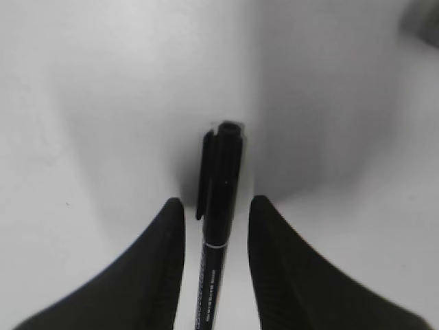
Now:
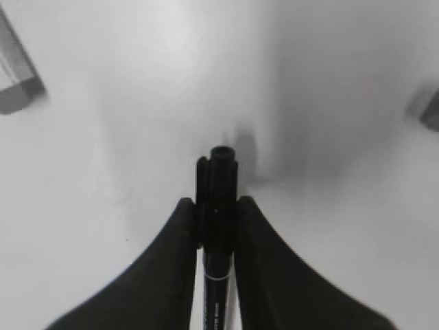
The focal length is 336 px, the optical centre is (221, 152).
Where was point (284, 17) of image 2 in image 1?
out of view
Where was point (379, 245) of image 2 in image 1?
[360, 197]
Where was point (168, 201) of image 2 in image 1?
[112, 153]
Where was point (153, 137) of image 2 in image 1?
[81, 73]
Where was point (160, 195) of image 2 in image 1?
[102, 147]
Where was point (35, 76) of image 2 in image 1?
out of view
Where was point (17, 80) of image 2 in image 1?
out of view
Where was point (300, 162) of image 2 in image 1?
[265, 99]
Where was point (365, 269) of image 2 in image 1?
[344, 224]
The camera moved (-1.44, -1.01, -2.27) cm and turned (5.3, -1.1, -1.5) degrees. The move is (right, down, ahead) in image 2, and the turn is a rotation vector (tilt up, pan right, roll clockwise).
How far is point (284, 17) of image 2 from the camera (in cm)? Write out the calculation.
In image 1: out of view, so can't triangulate
Estimated depth ≈ 10.4 cm
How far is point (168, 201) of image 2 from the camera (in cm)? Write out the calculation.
In image 1: (112, 153)
Lens distortion: small
Corrected for the turn = (112, 153) rotated by (-5.3, 1.1, 1.5) degrees = (118, 181)
Parallax in x = 118 - 168 = -50 px
Pixels from centre = 118 - 221 = -103 px
Depth = (focal length * move right - pixels from centre * move ahead) / parallax = (336 * (-1.44) - (-103) * (-2.27)) / (-50) = (-483.84 - 233.81) / (-50) = -717.65 / (-50) = 14.4 cm
